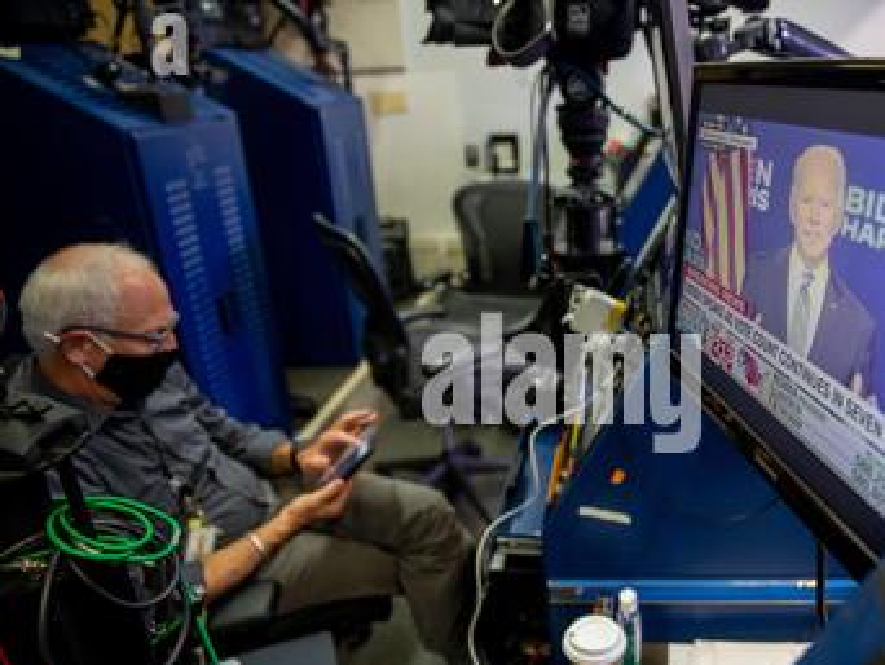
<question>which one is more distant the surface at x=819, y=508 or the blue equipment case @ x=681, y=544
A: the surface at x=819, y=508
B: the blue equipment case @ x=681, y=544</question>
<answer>B</answer>
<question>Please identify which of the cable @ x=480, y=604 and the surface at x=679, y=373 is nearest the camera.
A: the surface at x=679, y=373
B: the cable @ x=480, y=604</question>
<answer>A</answer>
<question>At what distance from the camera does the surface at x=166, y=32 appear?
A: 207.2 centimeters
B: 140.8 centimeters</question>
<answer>A</answer>
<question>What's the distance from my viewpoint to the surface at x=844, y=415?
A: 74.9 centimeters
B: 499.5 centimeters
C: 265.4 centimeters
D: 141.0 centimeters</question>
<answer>A</answer>
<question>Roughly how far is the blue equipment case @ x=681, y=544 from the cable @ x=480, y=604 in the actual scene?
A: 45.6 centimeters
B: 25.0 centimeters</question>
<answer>A</answer>
